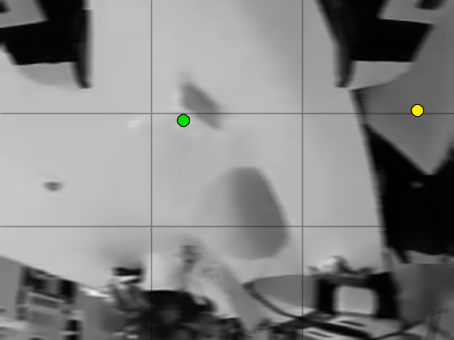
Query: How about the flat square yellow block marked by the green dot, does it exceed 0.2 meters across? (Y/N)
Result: N
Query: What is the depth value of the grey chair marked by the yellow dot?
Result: ~0.319 meters
